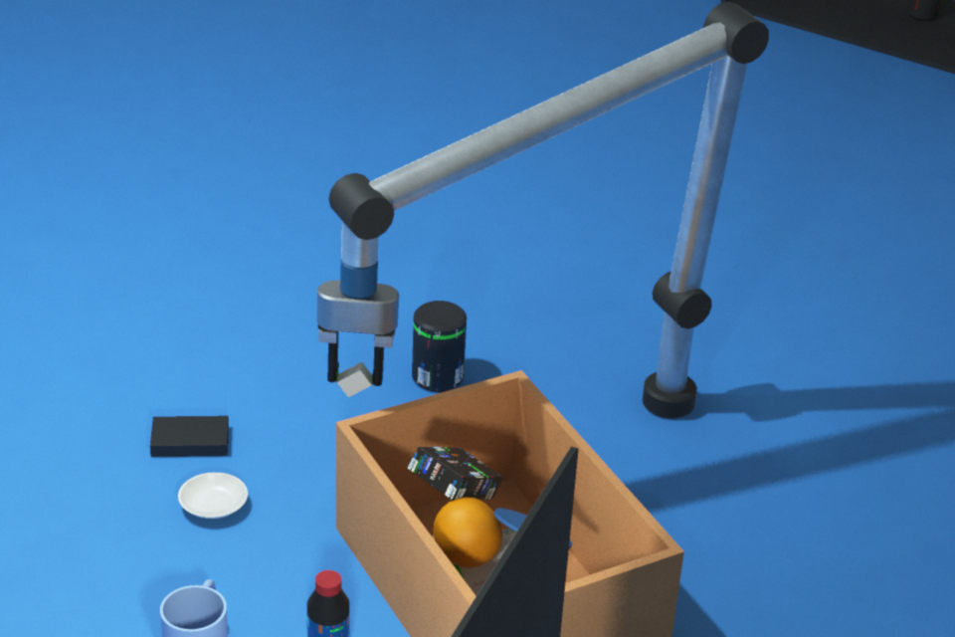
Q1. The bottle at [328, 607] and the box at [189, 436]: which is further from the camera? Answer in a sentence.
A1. Between the bottle at [328, 607] and the box at [189, 436], the more distant from the lens is the box.

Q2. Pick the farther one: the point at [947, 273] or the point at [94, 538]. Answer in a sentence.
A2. Checking the point at [947, 273] against the point at [94, 538], the farther from the camera turns out to be the point at [947, 273].

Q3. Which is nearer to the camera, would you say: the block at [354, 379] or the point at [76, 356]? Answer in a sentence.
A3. From the camera's viewpoint, the closer of the block at [354, 379] and the point at [76, 356] is the block at [354, 379].

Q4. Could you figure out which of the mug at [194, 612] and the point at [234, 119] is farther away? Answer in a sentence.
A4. From the camera's viewpoint, the farther of the mug at [194, 612] and the point at [234, 119] is the point at [234, 119].

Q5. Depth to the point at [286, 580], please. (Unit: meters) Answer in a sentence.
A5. From where the picture was taken, the point at [286, 580] is about 2.28 metres away.

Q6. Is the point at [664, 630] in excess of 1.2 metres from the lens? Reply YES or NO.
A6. YES

